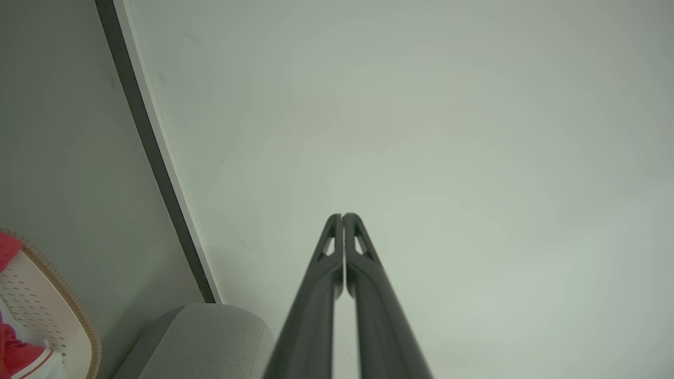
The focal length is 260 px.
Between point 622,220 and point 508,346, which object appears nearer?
point 622,220

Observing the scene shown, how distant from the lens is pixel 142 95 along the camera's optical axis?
573 millimetres

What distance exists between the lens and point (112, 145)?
0.56m

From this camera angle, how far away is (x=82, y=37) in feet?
1.54

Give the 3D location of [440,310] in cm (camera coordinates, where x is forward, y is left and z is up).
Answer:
(92.4, -37.4, -39.9)

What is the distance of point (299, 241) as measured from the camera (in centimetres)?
79.0

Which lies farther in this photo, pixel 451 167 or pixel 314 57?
pixel 451 167

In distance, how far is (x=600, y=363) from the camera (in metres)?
1.08

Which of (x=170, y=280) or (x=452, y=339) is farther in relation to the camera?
(x=452, y=339)

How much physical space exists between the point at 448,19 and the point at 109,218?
83.4 cm

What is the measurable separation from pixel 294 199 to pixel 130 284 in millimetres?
454

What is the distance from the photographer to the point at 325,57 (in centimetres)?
53.8

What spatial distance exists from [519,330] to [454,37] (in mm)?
1064

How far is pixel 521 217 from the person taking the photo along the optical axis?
71.1cm

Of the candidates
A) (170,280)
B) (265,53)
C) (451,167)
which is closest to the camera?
(265,53)

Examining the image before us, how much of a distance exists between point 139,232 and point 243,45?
0.53 meters

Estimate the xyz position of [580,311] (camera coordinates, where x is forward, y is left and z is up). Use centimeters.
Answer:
(90.3, -89.7, -40.8)

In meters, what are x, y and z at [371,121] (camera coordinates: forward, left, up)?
(0.603, -0.079, 0.187)

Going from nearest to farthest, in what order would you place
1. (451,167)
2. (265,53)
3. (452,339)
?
(265,53) → (451,167) → (452,339)

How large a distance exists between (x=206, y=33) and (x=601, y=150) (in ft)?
3.13

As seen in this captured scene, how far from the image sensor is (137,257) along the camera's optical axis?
633 millimetres

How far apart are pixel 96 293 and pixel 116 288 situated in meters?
0.05

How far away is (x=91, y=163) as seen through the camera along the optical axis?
507 mm
